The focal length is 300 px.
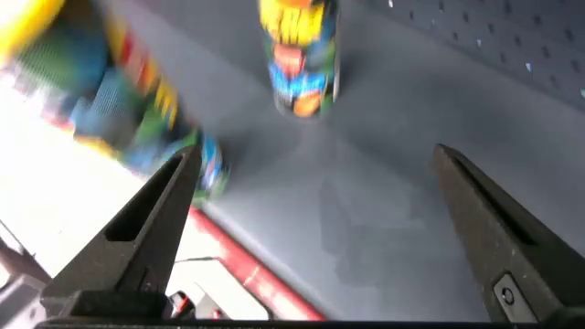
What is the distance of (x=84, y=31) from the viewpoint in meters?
0.12

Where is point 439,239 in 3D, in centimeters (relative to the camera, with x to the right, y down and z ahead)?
(12.8, 6.6, 25.7)

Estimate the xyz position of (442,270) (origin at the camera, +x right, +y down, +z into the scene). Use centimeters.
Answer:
(12.7, 9.0, 24.8)

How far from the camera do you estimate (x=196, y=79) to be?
33.9 centimetres

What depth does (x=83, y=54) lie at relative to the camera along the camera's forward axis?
117 mm

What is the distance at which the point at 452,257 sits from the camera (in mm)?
251

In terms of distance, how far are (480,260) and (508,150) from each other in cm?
24.4

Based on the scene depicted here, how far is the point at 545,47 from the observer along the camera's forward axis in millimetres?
272

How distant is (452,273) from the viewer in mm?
247

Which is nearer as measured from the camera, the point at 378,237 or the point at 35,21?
the point at 35,21

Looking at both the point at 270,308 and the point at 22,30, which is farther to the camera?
the point at 270,308

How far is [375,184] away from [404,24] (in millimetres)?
194

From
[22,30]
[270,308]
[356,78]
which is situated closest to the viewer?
[22,30]

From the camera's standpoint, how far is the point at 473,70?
1.027ft

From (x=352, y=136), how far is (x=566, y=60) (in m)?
0.20

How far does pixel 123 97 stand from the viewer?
0.466ft

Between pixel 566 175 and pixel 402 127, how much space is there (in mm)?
149

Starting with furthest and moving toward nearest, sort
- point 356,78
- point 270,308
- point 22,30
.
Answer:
1. point 356,78
2. point 270,308
3. point 22,30

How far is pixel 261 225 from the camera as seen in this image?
26.8cm

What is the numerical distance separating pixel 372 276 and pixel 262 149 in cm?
15.2

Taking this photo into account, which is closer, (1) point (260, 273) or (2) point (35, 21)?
(2) point (35, 21)

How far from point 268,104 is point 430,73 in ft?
0.57

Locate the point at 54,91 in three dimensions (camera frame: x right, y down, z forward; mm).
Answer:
(-93, -29, 117)
